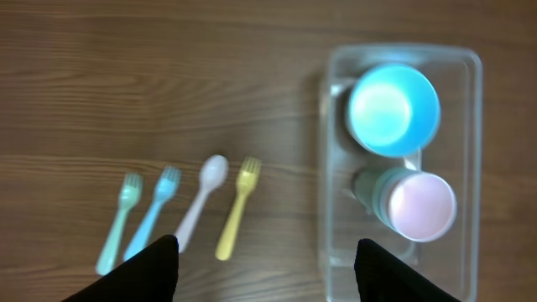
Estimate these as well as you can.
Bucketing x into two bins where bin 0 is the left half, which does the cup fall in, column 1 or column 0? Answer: column 1
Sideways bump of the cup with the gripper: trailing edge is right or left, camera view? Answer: left
